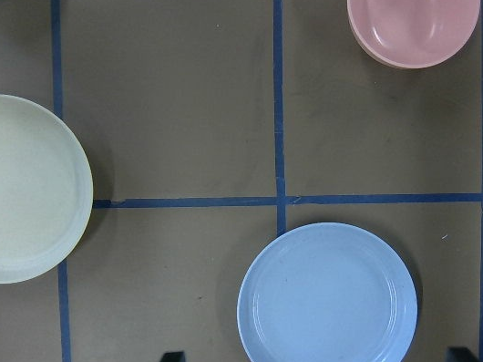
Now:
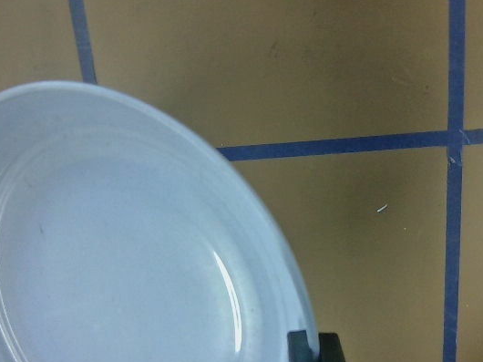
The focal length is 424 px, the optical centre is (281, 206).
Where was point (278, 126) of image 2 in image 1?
[387, 184]
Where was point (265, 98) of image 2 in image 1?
[381, 168]
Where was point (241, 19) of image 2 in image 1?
[371, 124]
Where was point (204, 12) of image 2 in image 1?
[351, 119]
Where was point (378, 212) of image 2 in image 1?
[443, 238]
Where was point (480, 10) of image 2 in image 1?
out of view
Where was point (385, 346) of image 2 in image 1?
[444, 328]
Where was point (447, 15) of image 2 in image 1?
[481, 131]
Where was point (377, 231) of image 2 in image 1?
[441, 250]
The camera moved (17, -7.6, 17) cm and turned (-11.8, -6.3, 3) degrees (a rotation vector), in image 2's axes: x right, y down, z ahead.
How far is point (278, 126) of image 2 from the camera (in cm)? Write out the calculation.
Match in image 1: (387, 184)
Lens distortion: small
With the camera's turn undone = (387, 184) rotated by (11.8, 6.3, -3) degrees = (439, 84)
Shift in x = 439 - 278 = 161 px
Pixels from centre = 439 - 281 = 158 px
Depth = (focal length * move right - pixels from centre * move ahead) / shift = (424 * 17 - 158 * 17) / 161 = (7208 - 2686) / 161 = 4522 / 161 = 28.1 cm
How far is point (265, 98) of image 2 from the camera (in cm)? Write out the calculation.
Match in image 1: (381, 168)
Lens distortion: small
With the camera's turn undone = (381, 168) rotated by (11.8, 6.3, -3) degrees = (433, 67)
Shift in x = 433 - 265 = 168 px
Pixels from centre = 433 - 281 = 152 px
Depth = (focal length * move right - pixels from centre * move ahead) / shift = (424 * 17 - 152 * 17) / 168 = (7208 - 2584) / 168 = 4624 / 168 = 27.5 cm
